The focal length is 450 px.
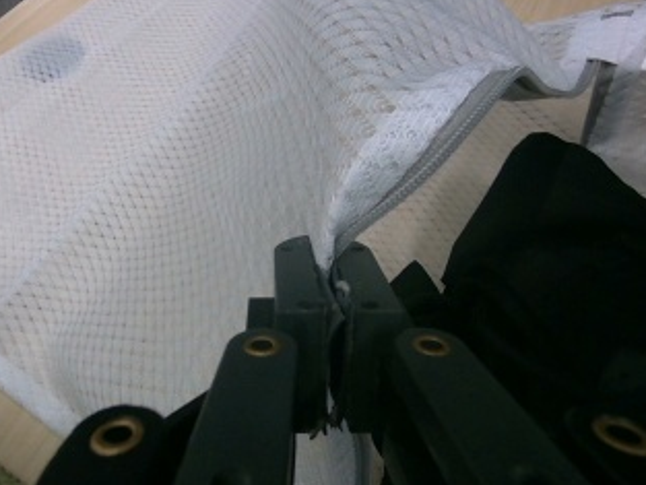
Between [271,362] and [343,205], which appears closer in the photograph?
[271,362]

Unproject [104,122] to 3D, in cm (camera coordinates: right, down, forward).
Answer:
(-15.0, -8.2, 29.3)

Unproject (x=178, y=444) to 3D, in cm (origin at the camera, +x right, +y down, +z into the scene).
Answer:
(-2.0, 2.8, 6.1)

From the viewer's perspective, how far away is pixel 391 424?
2.97 inches

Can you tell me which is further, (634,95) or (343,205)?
(634,95)

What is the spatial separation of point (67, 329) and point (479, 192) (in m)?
0.243

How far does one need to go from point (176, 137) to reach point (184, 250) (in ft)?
0.282

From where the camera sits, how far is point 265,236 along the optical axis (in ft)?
0.791

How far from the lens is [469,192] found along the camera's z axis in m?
0.272

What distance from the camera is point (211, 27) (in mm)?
337

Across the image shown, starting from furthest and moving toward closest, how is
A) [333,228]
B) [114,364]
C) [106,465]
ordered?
[114,364] > [333,228] > [106,465]

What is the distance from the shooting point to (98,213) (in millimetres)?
259

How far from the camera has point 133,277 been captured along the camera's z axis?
24.0cm

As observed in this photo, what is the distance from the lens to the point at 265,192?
0.252 metres

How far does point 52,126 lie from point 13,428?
194 millimetres

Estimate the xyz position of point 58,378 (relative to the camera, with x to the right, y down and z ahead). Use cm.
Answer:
(-13.3, 6.8, 21.3)

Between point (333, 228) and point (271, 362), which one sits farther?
point (333, 228)

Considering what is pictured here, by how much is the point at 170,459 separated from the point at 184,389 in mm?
167

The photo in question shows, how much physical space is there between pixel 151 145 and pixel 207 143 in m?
0.037

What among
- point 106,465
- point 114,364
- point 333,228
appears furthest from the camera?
point 114,364

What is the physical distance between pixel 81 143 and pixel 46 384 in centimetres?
15.8

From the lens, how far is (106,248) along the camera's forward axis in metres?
0.248

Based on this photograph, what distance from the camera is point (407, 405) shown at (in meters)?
0.067
